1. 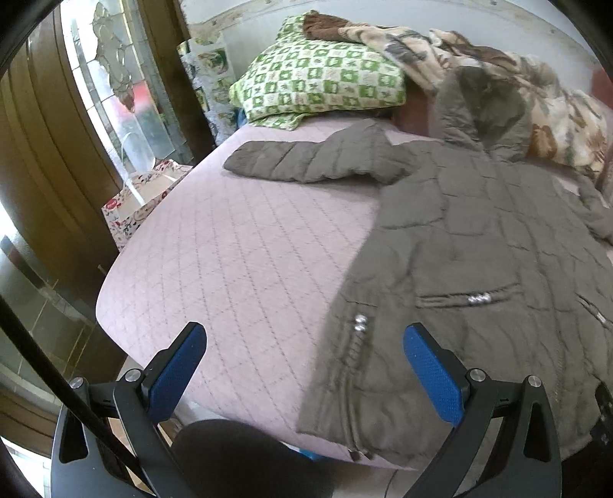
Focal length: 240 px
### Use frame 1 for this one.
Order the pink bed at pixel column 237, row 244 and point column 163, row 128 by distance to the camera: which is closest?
pink bed at pixel column 237, row 244

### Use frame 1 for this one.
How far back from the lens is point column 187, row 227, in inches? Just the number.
15.8

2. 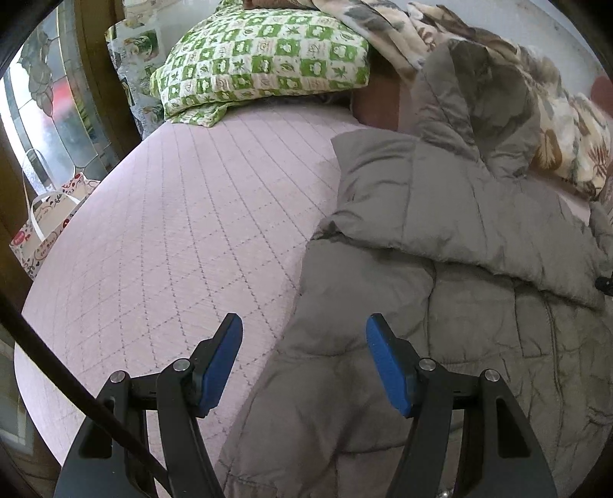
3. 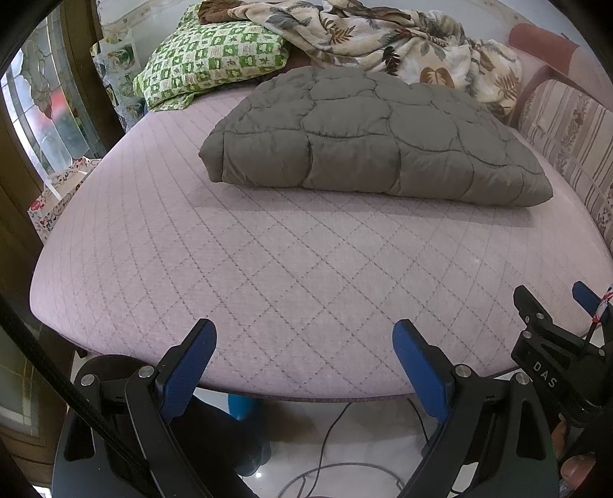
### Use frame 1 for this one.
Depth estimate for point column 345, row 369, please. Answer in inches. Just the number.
6.9

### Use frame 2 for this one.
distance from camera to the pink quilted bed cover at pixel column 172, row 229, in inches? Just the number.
9.8

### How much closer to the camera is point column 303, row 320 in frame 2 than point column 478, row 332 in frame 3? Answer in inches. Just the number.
1.2

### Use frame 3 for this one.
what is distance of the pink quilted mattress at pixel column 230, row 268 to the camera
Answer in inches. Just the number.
9.1

